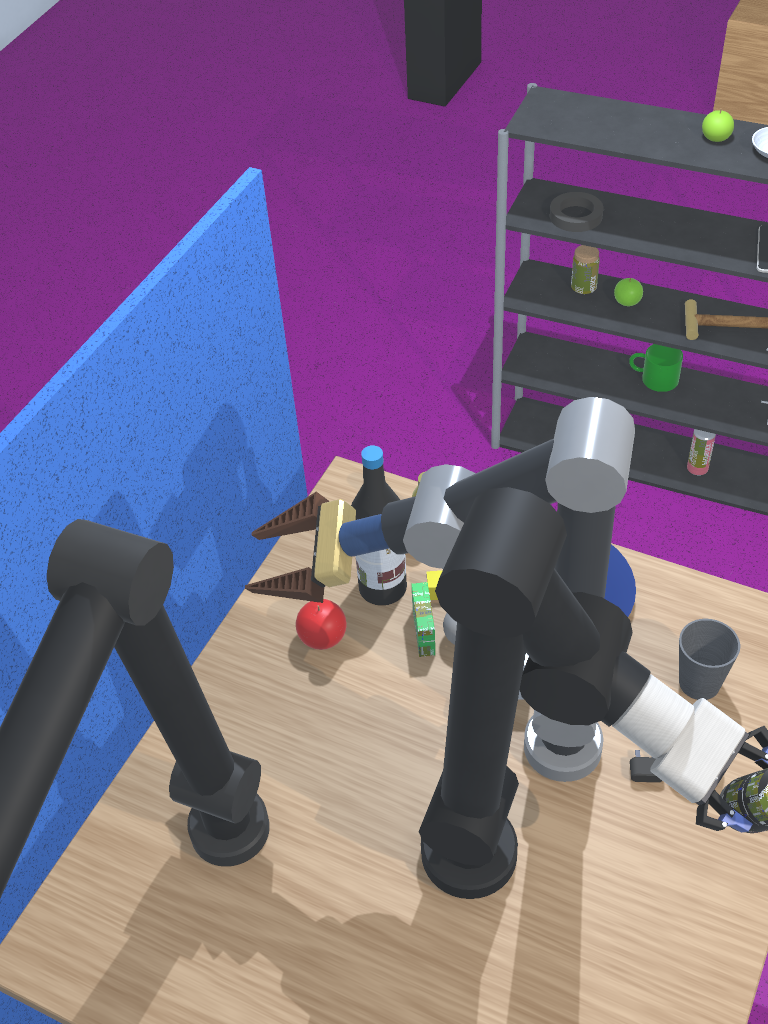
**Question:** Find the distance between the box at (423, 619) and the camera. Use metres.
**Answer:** Close to 1.84 metres.

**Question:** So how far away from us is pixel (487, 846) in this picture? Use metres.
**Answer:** Somewhere near 1.51 metres.

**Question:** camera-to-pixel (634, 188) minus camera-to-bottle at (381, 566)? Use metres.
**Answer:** By about 2.13 metres.

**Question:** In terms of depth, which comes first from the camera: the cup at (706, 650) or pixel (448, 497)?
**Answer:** Pixel (448, 497).

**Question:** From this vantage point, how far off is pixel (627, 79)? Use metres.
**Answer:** 4.44 metres or so.

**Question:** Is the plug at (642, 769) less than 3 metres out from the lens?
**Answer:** Yes.

